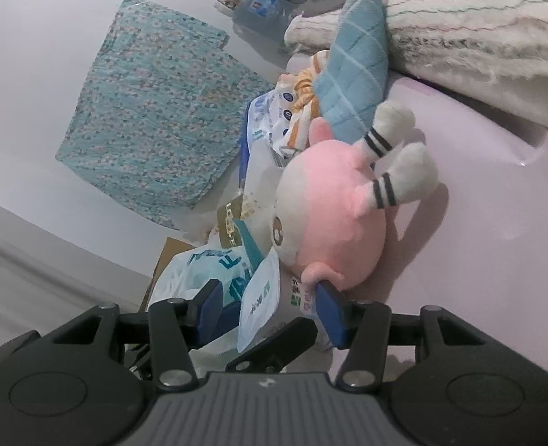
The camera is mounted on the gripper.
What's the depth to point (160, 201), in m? Estimated at 2.086 m.
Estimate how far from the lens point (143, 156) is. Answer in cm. About 193.7 cm.
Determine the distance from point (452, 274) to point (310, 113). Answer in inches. Straight line: 8.6 in.
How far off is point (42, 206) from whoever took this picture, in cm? Around 165.0 cm.
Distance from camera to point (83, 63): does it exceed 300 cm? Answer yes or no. no
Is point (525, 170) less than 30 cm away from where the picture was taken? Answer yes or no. yes
